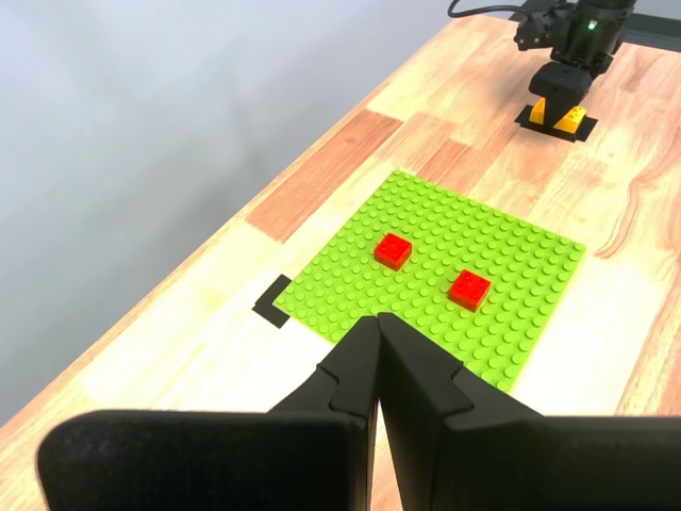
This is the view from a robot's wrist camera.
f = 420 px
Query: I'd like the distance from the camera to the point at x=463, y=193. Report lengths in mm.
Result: 543 mm
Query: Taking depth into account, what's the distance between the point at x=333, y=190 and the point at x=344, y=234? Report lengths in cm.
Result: 8.6 cm
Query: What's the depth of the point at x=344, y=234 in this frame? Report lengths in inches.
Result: 20.6 in
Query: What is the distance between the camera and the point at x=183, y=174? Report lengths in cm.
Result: 111.1 cm
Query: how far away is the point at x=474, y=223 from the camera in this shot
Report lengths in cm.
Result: 50.7 cm
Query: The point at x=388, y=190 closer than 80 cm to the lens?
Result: Yes
